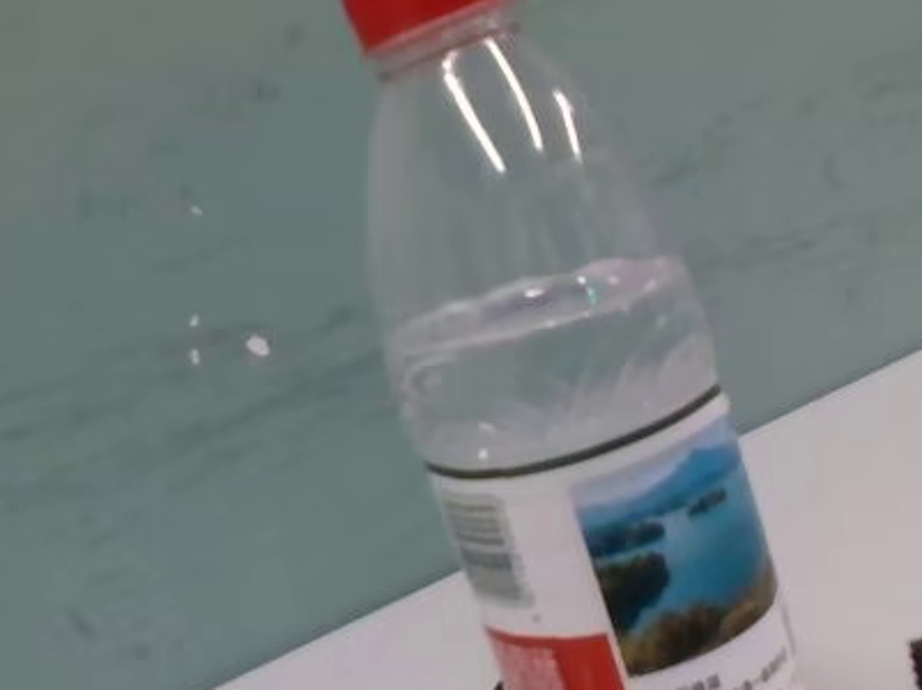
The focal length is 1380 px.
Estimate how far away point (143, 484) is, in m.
0.542
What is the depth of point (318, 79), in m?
0.549
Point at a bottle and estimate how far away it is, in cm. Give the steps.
Position in the image: (548, 350)
Edges: (416, 443), (712, 360)
Size in pixels = √((712 - 416)² + (443 - 360)²) = 307 px
Real size ≈ 6.0 cm
Depth = focal length · real size / size in pixels = 1380 · 6.0 / 307 = 27.0 cm
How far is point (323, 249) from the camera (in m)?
0.559
